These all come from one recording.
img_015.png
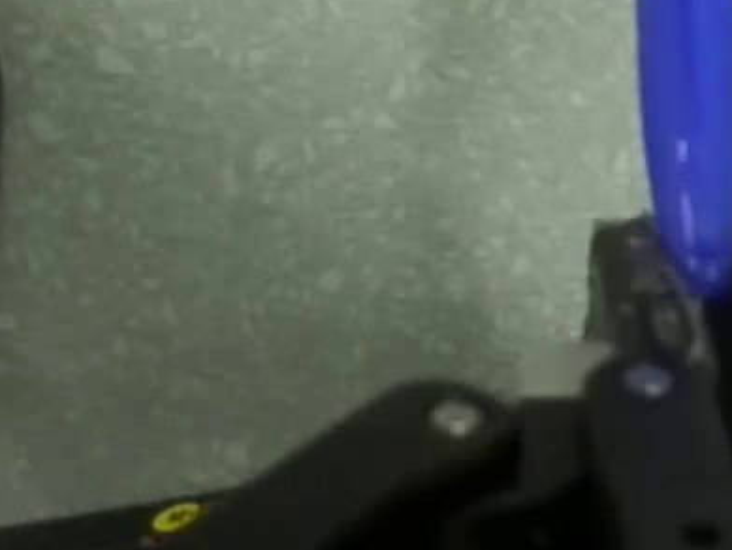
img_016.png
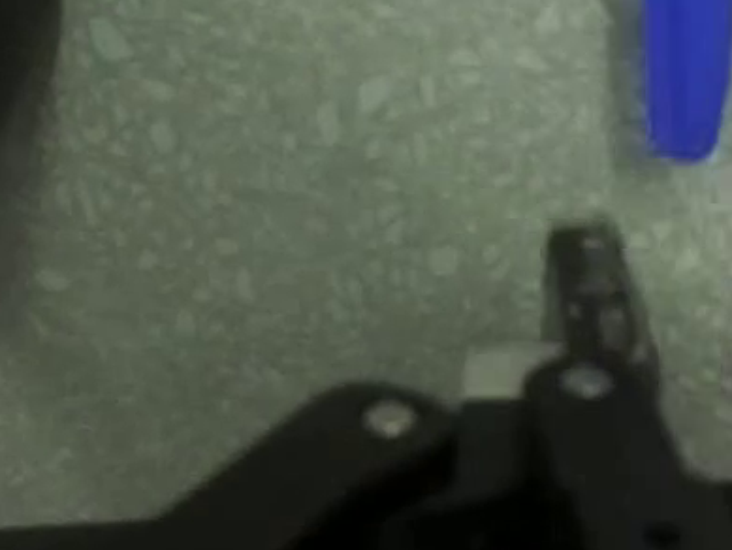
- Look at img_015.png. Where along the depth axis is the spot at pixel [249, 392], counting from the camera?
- Roughly 31.3 cm.
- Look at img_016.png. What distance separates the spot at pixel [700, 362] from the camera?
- Its depth is about 23.2 cm.
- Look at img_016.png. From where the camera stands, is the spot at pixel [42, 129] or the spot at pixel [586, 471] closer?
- The spot at pixel [586, 471] is nearer.
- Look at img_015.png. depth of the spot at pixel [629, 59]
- The depth is 25.7 cm.
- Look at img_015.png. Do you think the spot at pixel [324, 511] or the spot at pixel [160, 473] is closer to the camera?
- The spot at pixel [324, 511] is in front.
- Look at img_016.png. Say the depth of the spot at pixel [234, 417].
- I'd say 26.4 cm.
